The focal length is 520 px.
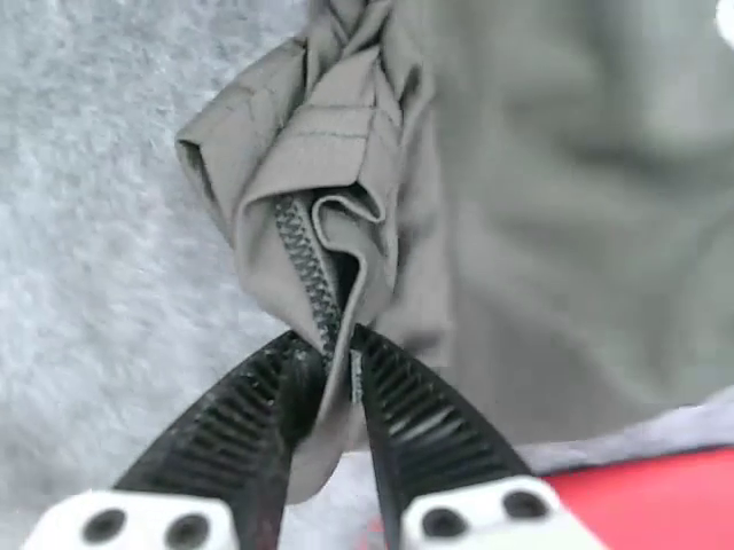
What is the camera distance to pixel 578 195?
14.6 cm

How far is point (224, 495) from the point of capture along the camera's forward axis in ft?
0.267

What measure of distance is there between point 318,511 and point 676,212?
166 mm

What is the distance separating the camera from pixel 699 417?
0.198 meters

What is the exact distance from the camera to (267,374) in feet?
0.365

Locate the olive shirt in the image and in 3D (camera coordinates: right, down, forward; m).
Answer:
(551, 206), at (0.054, -0.017, 0.147)

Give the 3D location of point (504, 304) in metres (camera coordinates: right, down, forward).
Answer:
(0.044, 0.011, 0.160)

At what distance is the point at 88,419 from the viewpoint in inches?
7.17

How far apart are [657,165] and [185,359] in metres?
0.153

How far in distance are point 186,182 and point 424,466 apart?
0.102 m

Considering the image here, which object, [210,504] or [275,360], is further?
[275,360]

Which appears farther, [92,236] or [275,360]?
[92,236]

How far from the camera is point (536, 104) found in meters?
0.135

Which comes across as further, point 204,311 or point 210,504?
point 204,311

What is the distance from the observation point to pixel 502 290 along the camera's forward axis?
158 mm

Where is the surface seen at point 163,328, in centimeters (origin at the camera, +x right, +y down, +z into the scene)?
(-6.3, 1.9, 16.8)

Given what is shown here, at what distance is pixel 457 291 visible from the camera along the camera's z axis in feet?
0.512
